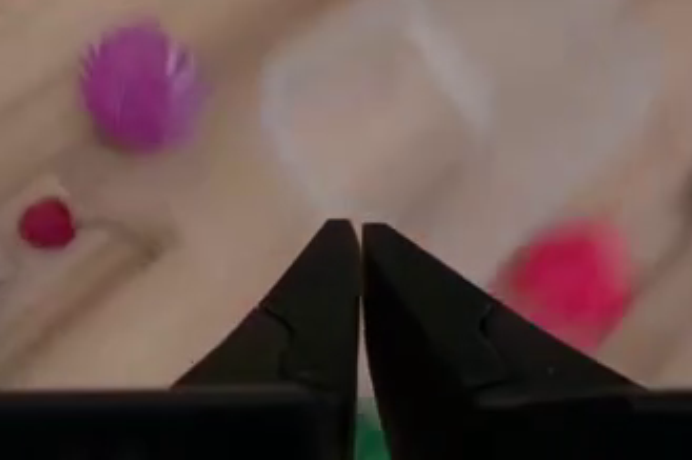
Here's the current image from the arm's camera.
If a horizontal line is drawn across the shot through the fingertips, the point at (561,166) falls above it.
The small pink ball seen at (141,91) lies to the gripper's left.
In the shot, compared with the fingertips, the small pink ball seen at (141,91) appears higher.
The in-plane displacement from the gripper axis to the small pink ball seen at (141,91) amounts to 7.7 cm to the left and 2.2 cm down.
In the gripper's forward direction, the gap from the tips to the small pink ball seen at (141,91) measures 18.1 cm.
